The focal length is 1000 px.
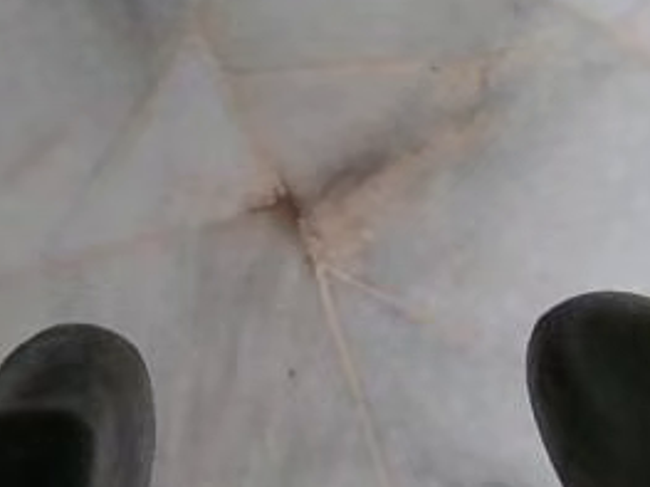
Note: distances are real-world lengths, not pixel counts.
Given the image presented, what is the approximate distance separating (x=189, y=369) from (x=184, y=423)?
3.6 centimetres

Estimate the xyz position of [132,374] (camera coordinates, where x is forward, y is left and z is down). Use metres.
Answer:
(0.098, 0.019, 0.013)

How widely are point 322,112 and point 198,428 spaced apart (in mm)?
231

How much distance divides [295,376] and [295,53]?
224 mm

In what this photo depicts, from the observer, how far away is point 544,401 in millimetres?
101

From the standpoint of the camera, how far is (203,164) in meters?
0.688

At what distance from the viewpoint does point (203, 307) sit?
26.20 inches

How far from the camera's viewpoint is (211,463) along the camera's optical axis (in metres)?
0.643

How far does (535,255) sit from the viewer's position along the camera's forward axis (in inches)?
26.96

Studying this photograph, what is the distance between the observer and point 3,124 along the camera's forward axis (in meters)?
0.688

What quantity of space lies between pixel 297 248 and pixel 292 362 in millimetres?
77

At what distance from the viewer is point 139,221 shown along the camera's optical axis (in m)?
0.677

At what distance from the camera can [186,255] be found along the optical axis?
67.3 centimetres

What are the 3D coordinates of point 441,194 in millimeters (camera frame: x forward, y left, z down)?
(691, -77, -32)

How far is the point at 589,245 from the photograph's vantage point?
68.9 cm

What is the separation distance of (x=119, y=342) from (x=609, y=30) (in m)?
0.676

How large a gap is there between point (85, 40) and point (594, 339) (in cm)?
65.5

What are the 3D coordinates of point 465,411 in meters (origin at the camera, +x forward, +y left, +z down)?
(0.659, -0.092, 0.111)
